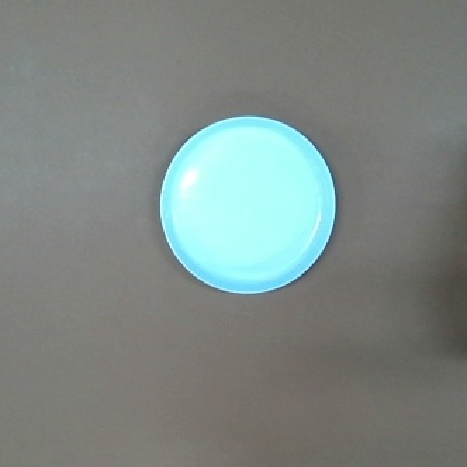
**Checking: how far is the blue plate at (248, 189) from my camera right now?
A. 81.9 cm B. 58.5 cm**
B

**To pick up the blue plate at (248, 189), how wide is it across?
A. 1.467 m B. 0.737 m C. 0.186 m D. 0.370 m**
C

